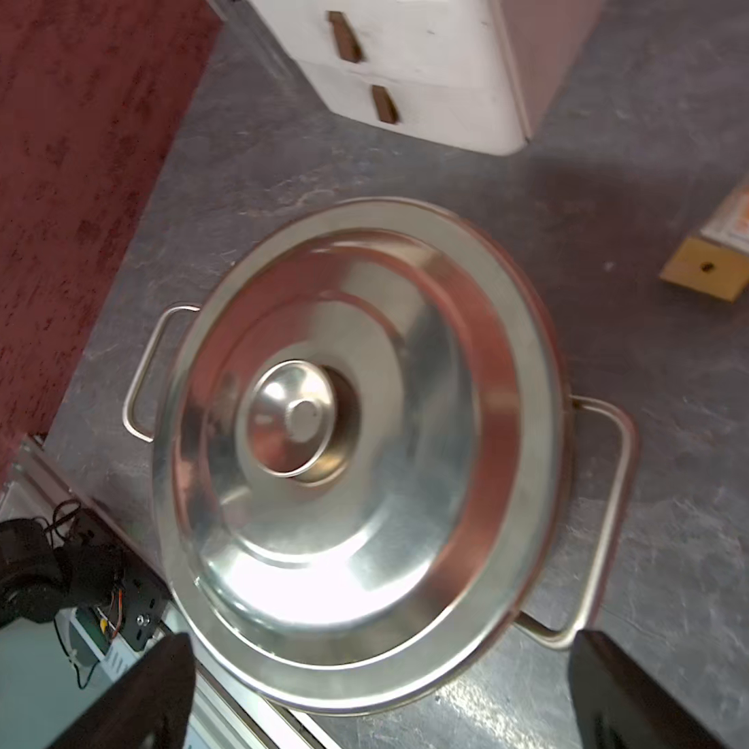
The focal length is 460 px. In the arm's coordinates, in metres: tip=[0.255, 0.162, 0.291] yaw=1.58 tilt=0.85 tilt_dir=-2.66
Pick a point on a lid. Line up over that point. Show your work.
Lid: pixel (362, 423)
Where the gripper would land: (505, 598)
Offset right in the picture ≈ -0.059 m
Offset up in the picture ≈ 0.074 m
Picture right, in the arm's axes = (cos(yaw), sin(yaw)) = (cos(1.58), sin(1.58)) = (-0.009, 1.000)
Picture up, in the arm's axes = (-sin(yaw), cos(yaw)) = (-1.000, -0.009)
Move = offset right × picture right + offset up × picture up = -0.059 × (-0.009, 1.000) + 0.074 × (-1.000, -0.009) = (-0.073, -0.060) m
Target = tip + move = (0.255, 0.162) + (-0.073, -0.060) = (0.182, 0.102) m
Length of the move = √((-0.073)² + (-0.060)²) = 0.094 m
Lined up before moving (within 0.02 m)? 0.094 ≥ 0.02, so no
